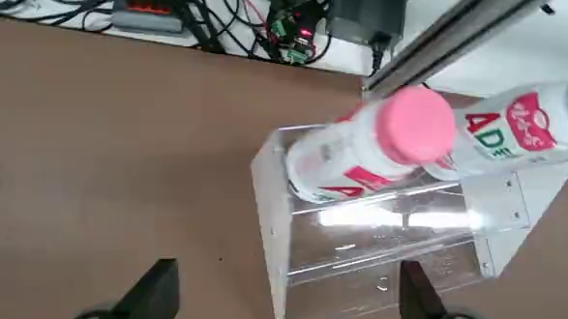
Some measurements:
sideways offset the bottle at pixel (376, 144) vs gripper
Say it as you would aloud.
Right by forty-seven millimetres
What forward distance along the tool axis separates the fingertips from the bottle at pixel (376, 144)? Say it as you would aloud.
Eighty-two millimetres
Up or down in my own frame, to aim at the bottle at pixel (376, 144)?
Up
